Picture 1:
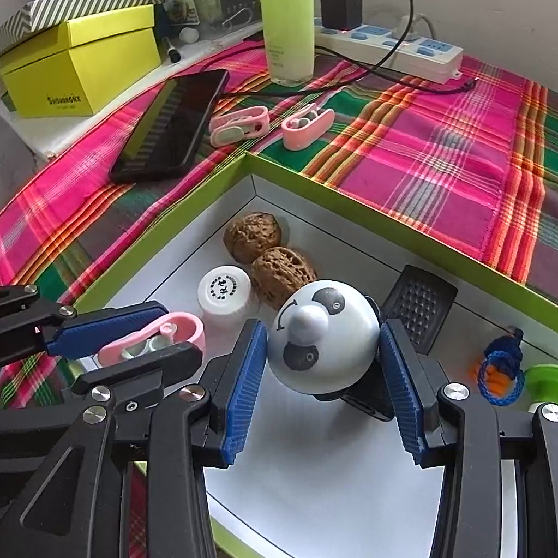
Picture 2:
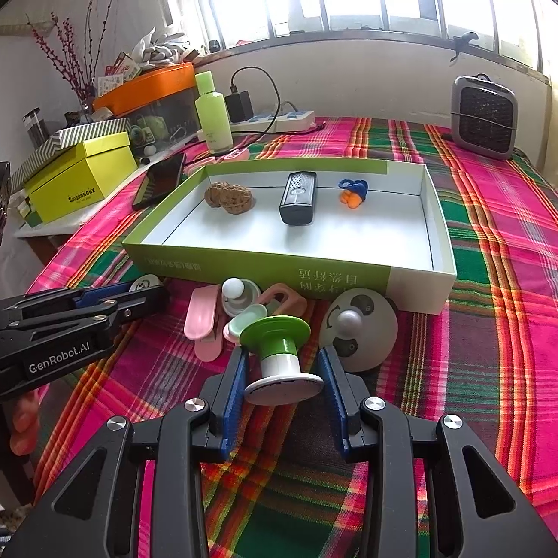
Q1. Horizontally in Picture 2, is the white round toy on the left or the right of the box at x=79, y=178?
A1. Right

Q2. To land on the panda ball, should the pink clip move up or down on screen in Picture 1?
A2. Down

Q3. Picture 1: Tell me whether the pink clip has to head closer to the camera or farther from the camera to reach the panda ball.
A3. Closer

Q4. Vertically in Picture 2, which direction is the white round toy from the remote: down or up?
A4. Down

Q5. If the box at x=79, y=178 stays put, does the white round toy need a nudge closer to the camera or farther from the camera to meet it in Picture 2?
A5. Farther

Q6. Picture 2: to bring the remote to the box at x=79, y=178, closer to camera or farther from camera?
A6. Farther

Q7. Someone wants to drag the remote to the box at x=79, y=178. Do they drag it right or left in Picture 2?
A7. Left

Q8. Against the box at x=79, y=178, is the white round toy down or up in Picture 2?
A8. Down

